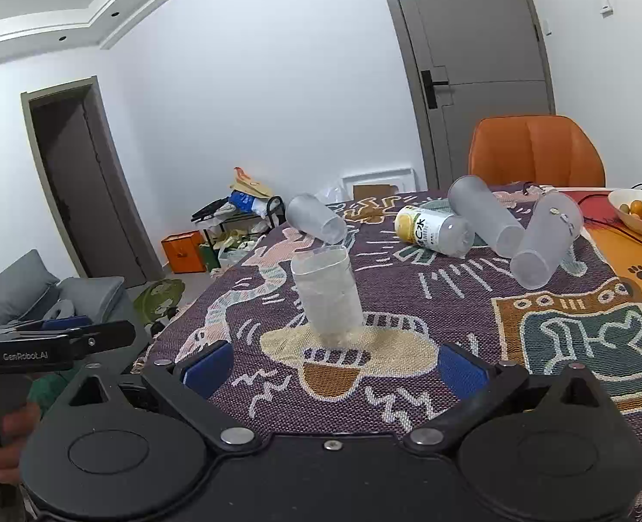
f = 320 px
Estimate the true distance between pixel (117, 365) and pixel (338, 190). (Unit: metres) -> around 1.62 meters
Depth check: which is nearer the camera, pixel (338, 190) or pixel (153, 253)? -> pixel (338, 190)
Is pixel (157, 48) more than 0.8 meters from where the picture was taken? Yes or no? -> yes
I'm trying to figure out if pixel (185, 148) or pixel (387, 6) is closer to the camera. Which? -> pixel (387, 6)
